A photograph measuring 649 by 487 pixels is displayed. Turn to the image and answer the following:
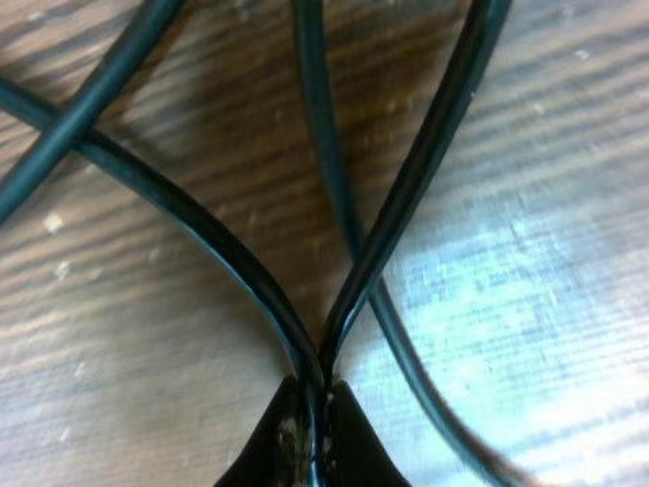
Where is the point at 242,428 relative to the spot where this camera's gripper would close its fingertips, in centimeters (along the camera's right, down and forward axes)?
(-1.9, 1.2, 1.3)

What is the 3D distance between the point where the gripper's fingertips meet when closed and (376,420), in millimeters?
19

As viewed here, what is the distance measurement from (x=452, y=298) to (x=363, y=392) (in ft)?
0.104

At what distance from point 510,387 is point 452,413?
0.015 meters

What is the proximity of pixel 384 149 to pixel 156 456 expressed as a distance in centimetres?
10.0

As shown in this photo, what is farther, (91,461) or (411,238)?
(91,461)

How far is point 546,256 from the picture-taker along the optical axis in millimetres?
83

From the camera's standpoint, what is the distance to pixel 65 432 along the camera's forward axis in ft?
0.368

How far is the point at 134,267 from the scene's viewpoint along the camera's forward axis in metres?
0.088

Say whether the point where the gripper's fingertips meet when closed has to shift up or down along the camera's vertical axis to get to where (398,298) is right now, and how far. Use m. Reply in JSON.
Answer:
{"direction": "up", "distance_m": 0.023}

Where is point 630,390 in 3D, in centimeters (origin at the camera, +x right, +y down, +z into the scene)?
(6.8, 3.3, 9.7)

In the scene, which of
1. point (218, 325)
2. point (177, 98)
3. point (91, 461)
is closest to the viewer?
point (177, 98)

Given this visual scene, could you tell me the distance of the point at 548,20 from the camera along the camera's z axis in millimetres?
64

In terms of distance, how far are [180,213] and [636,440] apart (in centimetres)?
11.6

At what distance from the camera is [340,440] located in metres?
0.066

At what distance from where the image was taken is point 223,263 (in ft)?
0.277

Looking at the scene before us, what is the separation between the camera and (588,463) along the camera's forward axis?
109 mm

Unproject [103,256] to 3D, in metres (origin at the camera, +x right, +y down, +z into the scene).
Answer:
(-0.044, 0.003, 0.087)

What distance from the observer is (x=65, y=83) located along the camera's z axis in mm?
72

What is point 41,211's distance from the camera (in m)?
0.083

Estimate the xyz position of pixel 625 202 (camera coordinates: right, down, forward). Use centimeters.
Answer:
(5.3, -0.7, 7.7)

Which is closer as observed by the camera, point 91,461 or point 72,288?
point 72,288

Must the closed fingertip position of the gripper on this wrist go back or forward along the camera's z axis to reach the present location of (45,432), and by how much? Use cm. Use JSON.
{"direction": "forward", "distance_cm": 1.7}

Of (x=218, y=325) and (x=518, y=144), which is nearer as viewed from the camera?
(x=518, y=144)

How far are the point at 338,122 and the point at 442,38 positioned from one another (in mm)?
20

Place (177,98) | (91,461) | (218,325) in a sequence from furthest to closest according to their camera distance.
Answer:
(91,461) > (218,325) > (177,98)

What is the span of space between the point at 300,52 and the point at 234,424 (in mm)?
86
